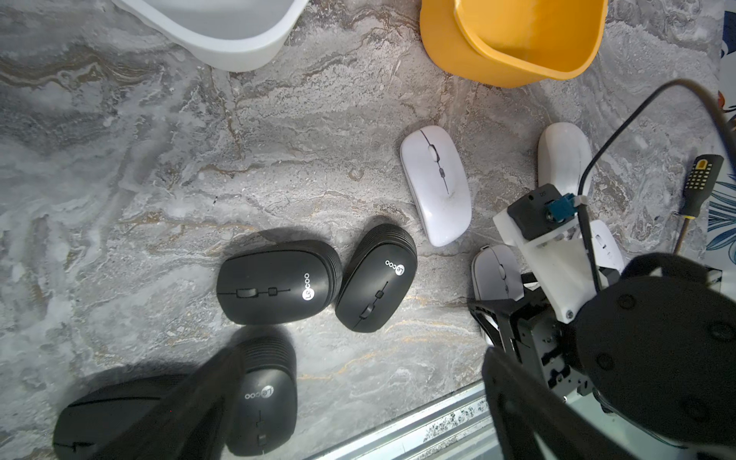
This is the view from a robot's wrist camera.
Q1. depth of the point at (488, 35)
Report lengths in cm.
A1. approximately 26.7 cm

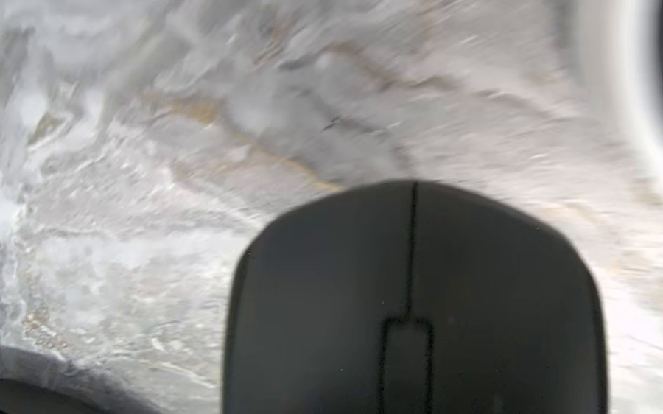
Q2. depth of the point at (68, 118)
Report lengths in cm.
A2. approximately 18.4 cm

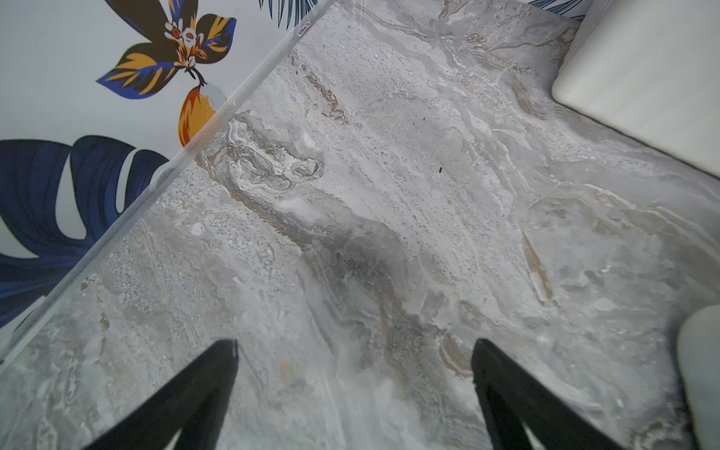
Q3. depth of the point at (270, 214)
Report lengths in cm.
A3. approximately 21.2 cm

